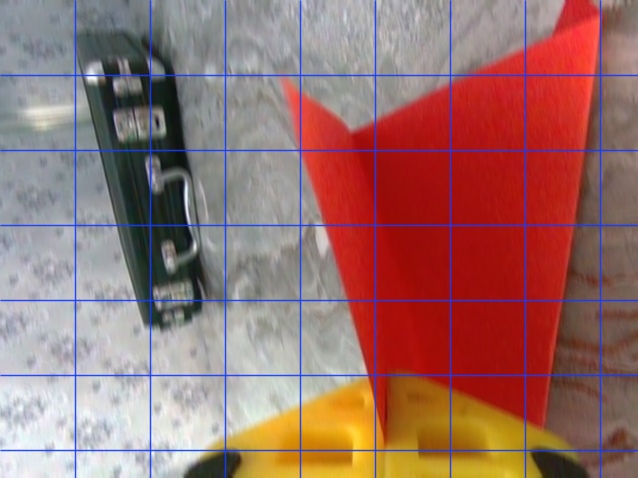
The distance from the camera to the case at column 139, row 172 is 0.444 m.
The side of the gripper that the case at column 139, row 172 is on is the left.
